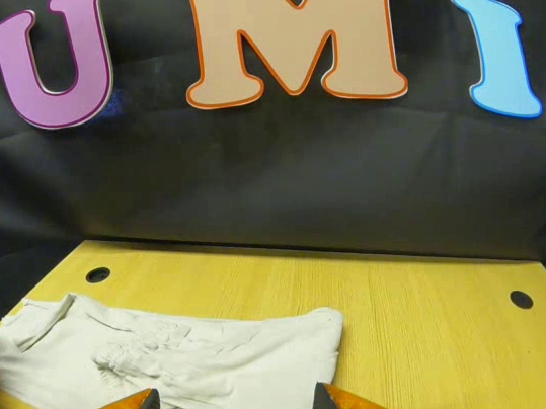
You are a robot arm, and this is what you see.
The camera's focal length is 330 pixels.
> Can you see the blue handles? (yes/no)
no
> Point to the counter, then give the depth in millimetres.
x=452, y=361, 371 millimeters
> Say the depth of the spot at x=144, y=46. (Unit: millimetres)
432
